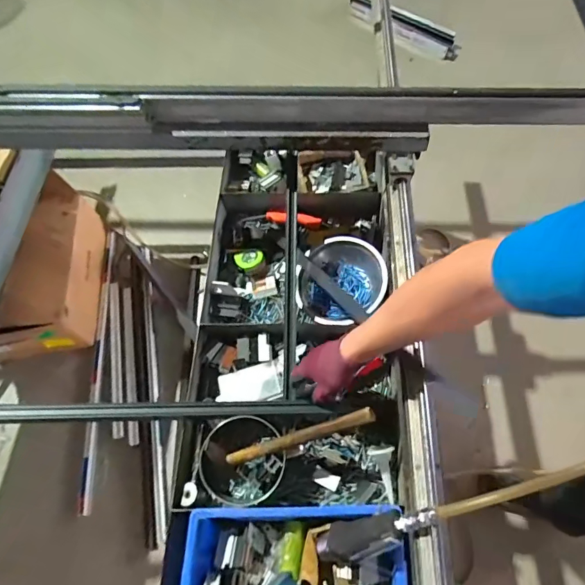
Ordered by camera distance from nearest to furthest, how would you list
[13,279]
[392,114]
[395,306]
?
[395,306], [392,114], [13,279]

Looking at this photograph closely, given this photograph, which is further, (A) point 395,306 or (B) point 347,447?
(B) point 347,447

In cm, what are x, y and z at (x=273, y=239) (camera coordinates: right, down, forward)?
(-4.3, -13.0, 99.8)

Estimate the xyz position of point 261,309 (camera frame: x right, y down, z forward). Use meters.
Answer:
(-0.066, 0.037, 0.938)

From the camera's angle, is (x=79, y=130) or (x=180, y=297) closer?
(x=79, y=130)

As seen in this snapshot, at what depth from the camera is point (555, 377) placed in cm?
124.8

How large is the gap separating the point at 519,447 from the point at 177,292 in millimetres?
1251

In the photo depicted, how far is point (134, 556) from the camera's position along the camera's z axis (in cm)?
124.0

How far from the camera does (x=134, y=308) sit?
151.0 centimetres

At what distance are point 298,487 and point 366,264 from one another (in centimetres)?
48.0

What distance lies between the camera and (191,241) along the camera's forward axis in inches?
64.68

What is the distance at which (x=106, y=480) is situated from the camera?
1.294 m

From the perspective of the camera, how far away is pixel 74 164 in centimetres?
140.5

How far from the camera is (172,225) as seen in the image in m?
1.672

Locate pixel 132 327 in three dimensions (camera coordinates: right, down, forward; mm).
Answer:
(-544, 121, 1480)

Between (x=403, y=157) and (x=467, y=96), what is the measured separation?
0.161 meters

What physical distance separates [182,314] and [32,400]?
515 millimetres

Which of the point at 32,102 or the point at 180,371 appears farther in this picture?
the point at 180,371

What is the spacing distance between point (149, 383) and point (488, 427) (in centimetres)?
111.5

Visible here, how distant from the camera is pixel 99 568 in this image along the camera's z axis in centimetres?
119.3

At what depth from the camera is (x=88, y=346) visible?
145.4 cm

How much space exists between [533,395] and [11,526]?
154.3cm

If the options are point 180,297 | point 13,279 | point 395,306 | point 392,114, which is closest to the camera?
point 395,306
